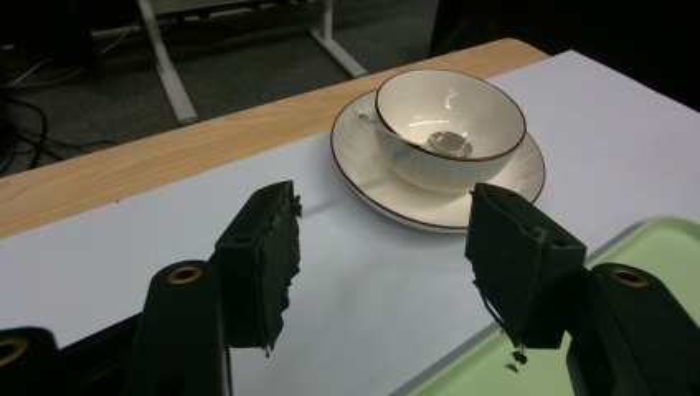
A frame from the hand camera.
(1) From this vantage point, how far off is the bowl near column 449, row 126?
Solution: ~316 mm
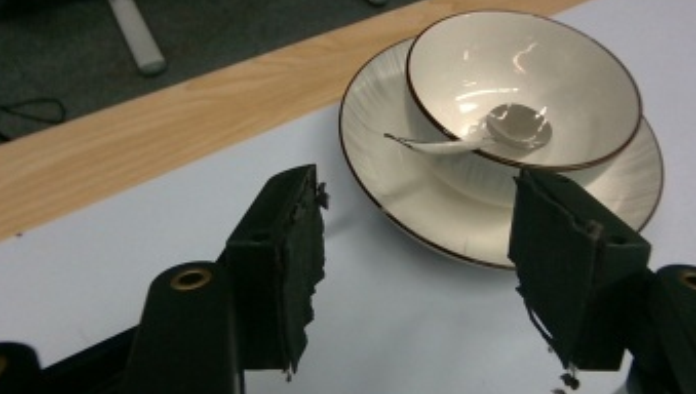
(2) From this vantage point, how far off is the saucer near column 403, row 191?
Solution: ~249 mm
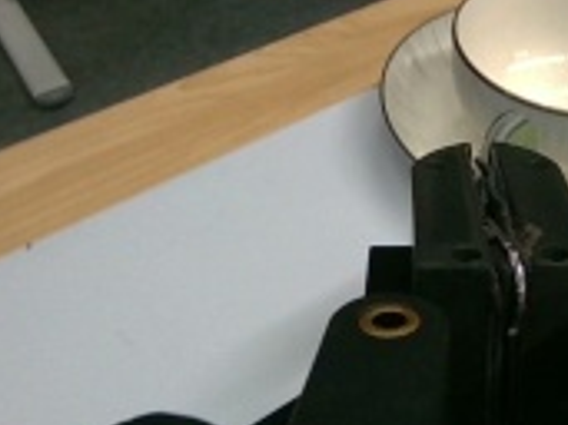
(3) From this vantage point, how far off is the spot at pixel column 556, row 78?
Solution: ~361 mm
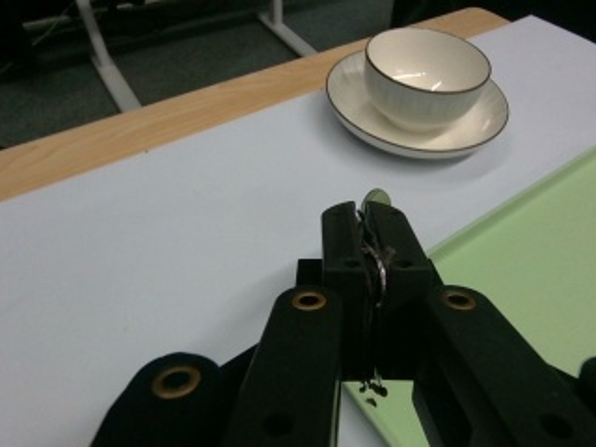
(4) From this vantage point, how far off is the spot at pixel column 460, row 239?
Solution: ~304 mm
